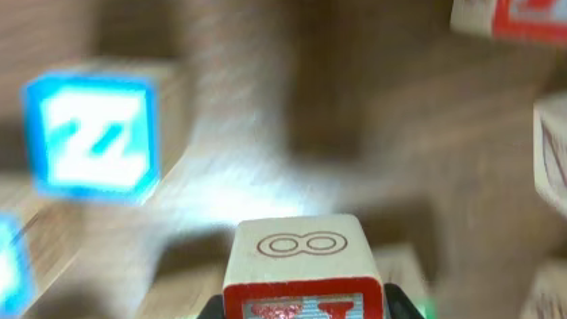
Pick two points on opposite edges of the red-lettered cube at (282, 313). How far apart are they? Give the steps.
Physical span ≈ 3.0 cm
Endpoints: (225, 317), (383, 308)
Span in the image = √((383 - 225)² + (317 - 308)²) = 158 px
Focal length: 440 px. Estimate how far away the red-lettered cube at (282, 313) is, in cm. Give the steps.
Depth = focal length · physical span / span in the image = 440 · 3.0 / 158 = 8.4 cm
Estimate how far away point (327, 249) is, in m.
0.091
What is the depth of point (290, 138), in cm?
13.8
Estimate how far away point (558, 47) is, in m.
0.126
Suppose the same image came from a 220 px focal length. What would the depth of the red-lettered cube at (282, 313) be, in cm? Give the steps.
Depth = focal length · physical span / span in the image = 220 · 3.0 / 158 = 4.2 cm
